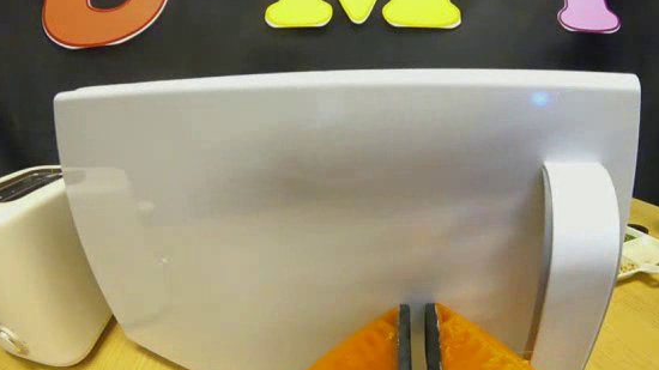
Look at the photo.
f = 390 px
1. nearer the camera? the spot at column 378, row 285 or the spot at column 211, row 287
spot at column 378, row 285
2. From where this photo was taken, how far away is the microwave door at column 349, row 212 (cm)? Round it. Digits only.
14
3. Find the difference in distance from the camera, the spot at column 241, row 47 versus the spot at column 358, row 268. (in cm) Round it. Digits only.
45
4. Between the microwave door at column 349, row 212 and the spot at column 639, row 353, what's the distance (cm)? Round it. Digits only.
30
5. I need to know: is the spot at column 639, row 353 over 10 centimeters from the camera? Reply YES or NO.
YES
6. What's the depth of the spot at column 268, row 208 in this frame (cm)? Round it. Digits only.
14
